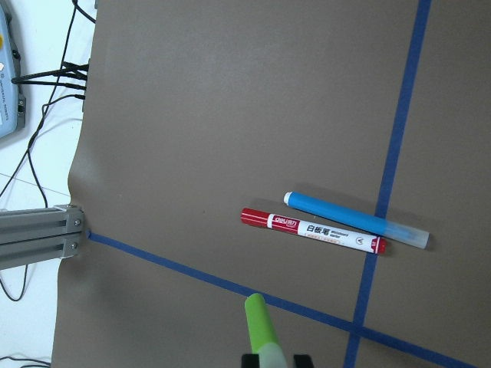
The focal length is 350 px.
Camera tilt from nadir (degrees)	25°
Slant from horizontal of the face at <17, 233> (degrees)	88°
